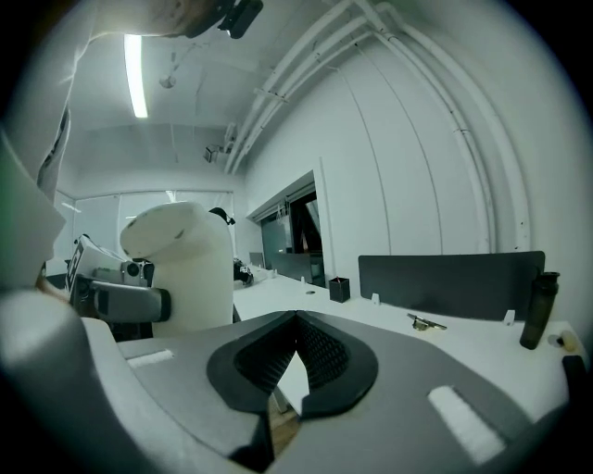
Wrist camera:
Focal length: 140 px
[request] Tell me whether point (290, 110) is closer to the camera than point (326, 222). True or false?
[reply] false
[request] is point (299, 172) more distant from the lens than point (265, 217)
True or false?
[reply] false
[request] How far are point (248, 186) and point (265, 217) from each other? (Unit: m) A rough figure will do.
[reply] 0.8
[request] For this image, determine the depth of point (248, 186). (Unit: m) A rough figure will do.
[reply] 2.7
